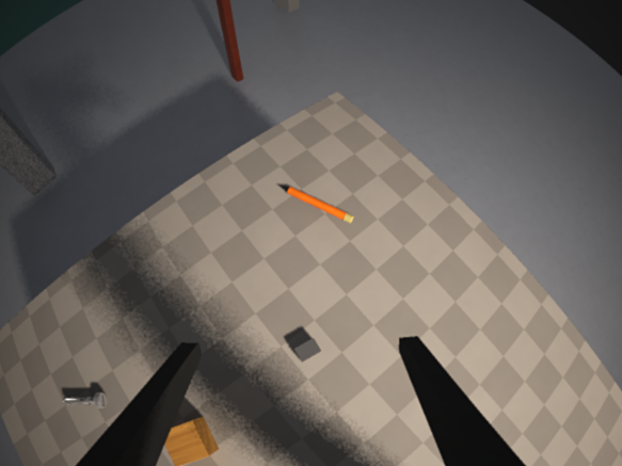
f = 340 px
how far away is the bolt located at (88, 400) from the marker located at (318, 204) 43.2 cm
How far back from the lens is the spot at (197, 94)? 189.7 cm
What distance is the bolt located at (88, 400) from the camera at? 35.2 cm
Estimate the camera's range to the block located at (307, 350). 38.9 cm
am i right that the spot at (330, 417) is further from camera than the marker located at (318, 204) no
